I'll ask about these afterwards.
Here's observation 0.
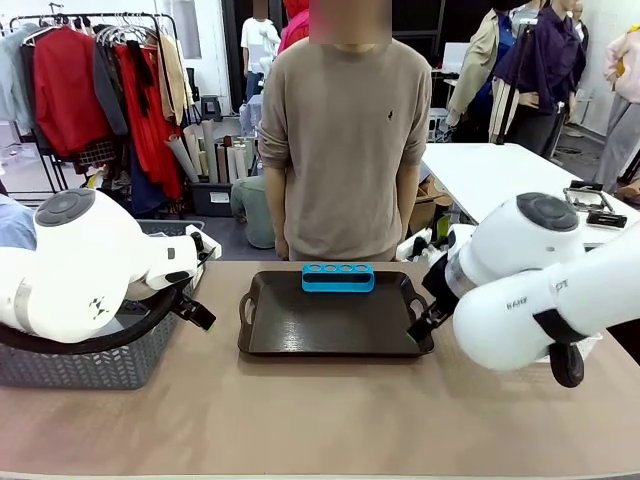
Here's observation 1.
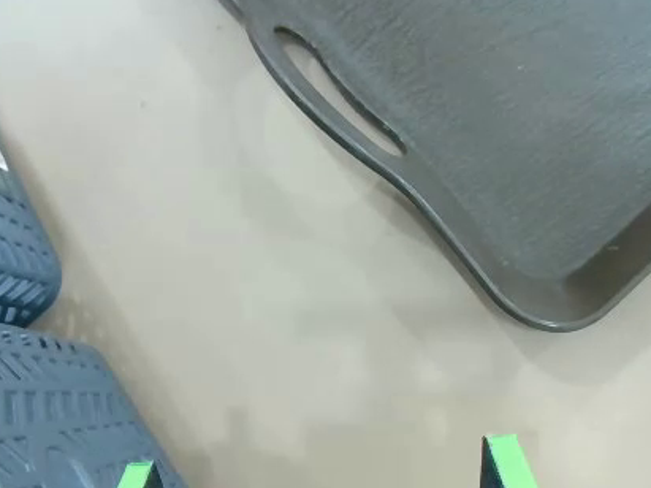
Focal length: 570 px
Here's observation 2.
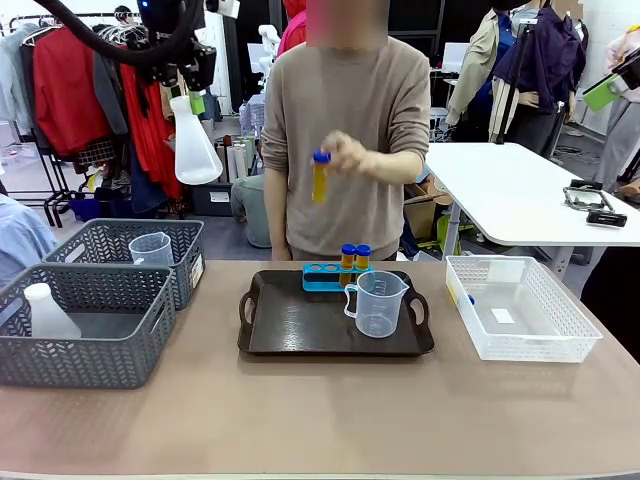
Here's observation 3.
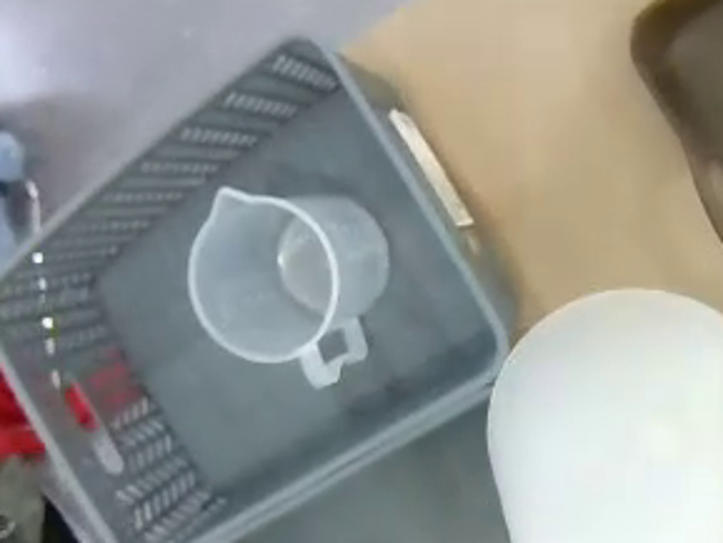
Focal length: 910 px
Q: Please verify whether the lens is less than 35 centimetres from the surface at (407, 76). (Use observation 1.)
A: Yes
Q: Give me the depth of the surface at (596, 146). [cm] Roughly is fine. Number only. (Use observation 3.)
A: 57
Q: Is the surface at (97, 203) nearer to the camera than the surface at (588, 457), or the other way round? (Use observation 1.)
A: surface at (588, 457)
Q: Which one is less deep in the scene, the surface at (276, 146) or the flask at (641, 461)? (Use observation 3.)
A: flask at (641, 461)
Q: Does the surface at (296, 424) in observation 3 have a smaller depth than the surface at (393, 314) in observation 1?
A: No
